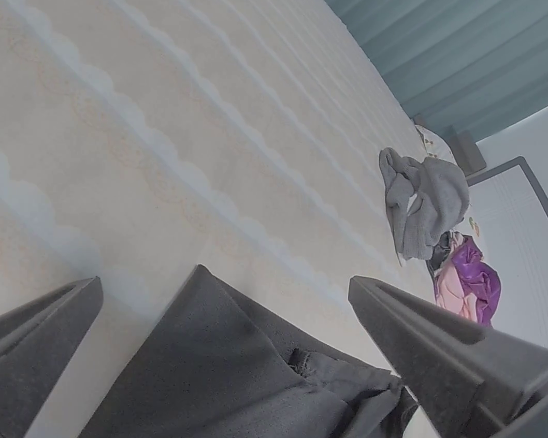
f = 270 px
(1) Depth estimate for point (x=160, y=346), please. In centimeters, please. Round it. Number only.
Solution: 11
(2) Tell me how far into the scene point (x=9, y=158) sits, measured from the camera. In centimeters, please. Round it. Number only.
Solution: 8
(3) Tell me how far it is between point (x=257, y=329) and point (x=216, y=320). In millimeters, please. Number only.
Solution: 28
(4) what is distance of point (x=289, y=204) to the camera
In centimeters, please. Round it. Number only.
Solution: 23
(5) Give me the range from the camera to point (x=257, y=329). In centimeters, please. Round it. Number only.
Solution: 15
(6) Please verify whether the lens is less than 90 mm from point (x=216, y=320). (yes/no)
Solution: No
